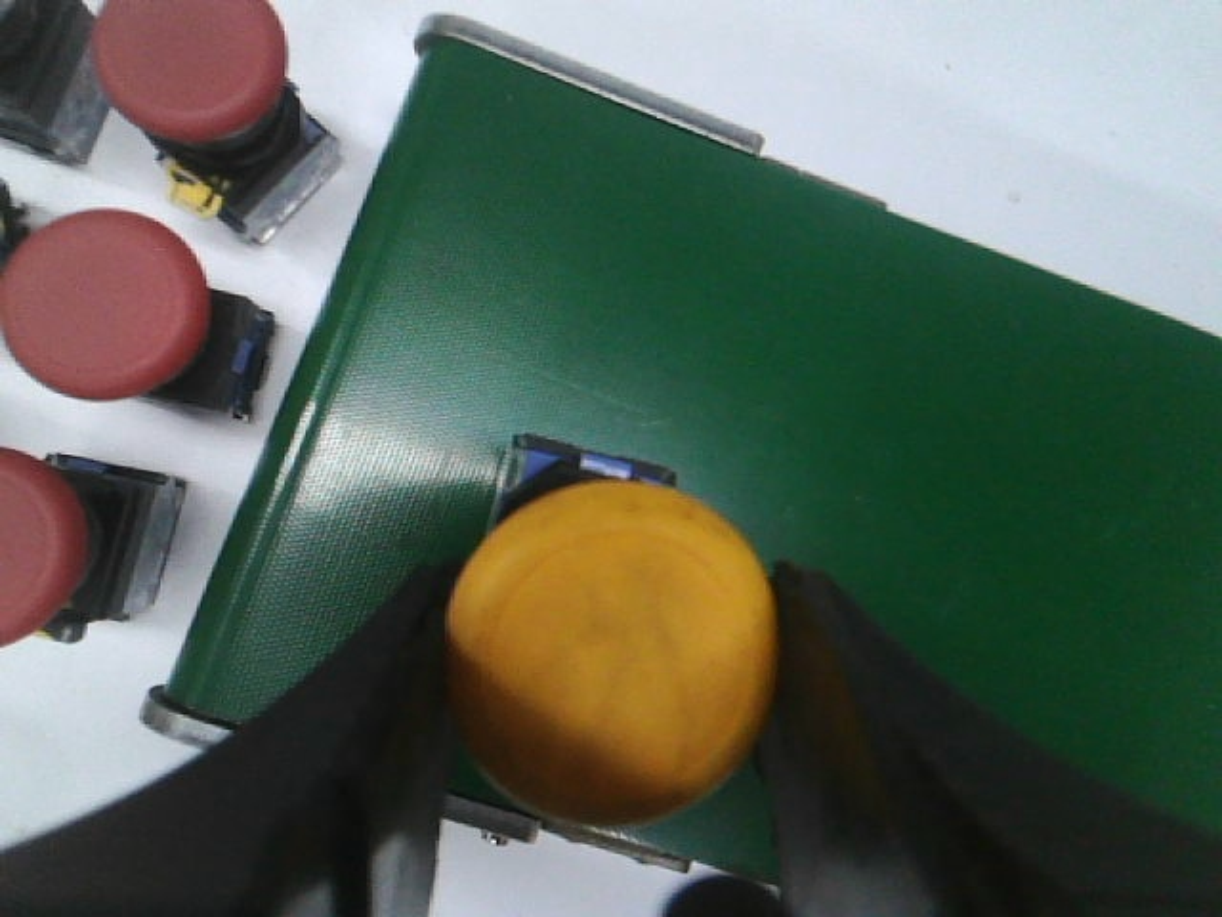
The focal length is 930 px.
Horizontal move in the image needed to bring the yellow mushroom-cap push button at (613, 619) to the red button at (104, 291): left.
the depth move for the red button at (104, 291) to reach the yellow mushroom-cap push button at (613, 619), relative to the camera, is closer
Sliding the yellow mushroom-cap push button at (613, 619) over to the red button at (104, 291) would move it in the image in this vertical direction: up.
